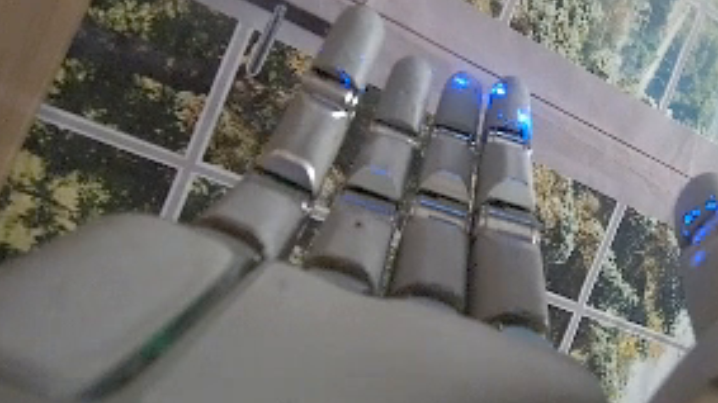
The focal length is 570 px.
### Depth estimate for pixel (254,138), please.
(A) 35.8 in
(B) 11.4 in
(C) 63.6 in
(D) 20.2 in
(D)

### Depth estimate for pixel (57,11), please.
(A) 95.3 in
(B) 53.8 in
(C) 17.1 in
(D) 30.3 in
(C)

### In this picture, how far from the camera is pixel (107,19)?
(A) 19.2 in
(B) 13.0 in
(A)

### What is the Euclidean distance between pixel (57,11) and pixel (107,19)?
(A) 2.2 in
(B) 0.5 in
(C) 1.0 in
(A)

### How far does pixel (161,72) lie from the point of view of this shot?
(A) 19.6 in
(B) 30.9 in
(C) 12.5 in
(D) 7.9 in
(A)

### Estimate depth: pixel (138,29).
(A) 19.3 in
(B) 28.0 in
(A)

